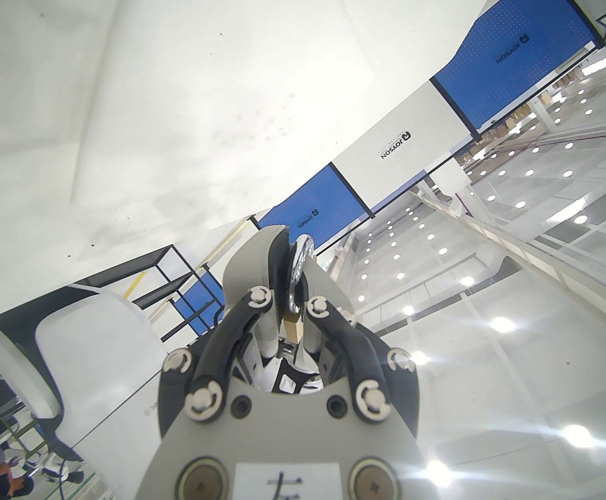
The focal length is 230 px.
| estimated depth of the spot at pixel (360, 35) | 0.19 meters |
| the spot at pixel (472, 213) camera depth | 9.07 meters |
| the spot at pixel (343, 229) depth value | 3.38 meters |
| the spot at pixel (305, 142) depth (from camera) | 0.36 meters |
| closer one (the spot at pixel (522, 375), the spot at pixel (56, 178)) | the spot at pixel (56, 178) |
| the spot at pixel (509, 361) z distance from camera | 6.16 meters |
